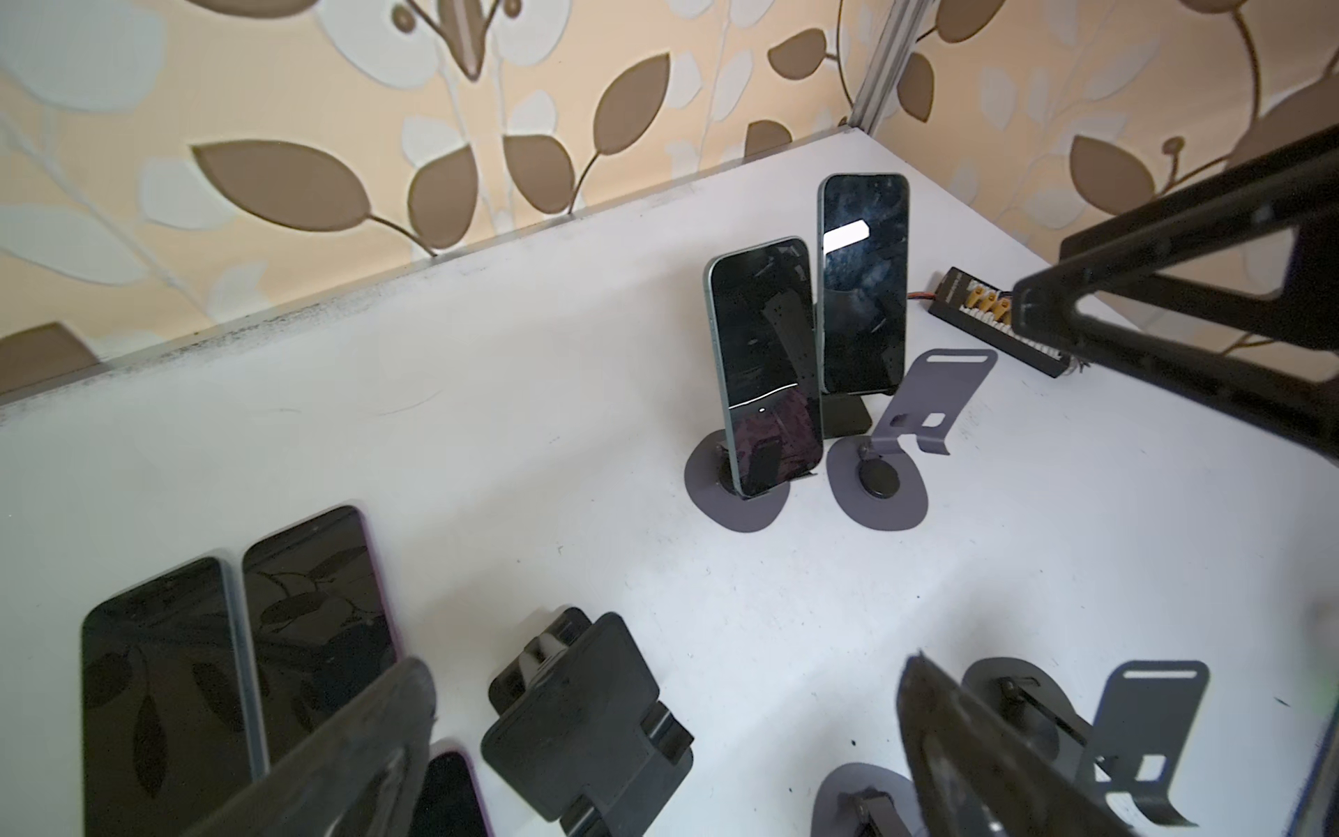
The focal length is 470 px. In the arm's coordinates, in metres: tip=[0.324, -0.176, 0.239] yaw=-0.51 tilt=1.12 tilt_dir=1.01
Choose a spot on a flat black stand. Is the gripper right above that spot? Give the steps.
Flat black stand: at (586, 725)
Going straight down, the gripper lands at: (631, 746)
Offset right in the image ≈ -0.021 m
Offset up in the image ≈ 0.005 m
Image right, in the arm's axes = (cos(yaw), sin(yaw)) = (cos(-0.51), sin(-0.51)) = (0.873, -0.488)
Image up, in the arm's axes = (-sin(yaw), cos(yaw)) = (0.488, 0.873)
Move = offset right × image right + offset up × image up = -0.021 × (0.873, -0.488) + 0.005 × (0.488, 0.873) = (-0.016, 0.015) m
Target = tip + move = (0.324, -0.176) + (-0.016, 0.015) = (0.308, -0.161) m
Length of the move = √((-0.016)² + 0.015²) = 0.022 m
Lined up (within 0.02 m)? 0.022 ≥ 0.02, so no
